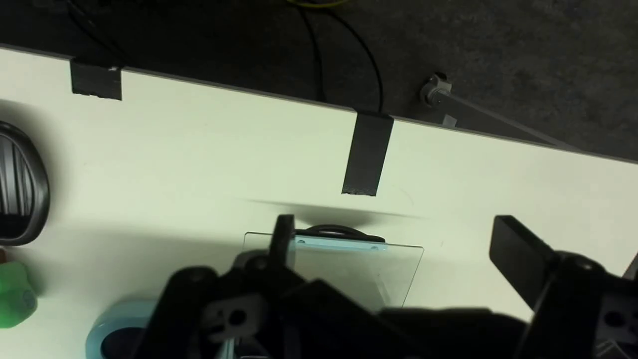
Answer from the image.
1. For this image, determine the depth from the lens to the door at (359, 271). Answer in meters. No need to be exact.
0.57 m, roughly.
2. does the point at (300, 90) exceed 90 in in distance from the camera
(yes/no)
no
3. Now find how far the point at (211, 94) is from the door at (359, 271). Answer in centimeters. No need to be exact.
They're about 34 cm apart.
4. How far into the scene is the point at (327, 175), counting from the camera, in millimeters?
The depth is 489 mm.
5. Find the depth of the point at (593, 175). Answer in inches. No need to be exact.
Around 22 in.
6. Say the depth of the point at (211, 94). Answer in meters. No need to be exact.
Somewhere near 0.42 m.
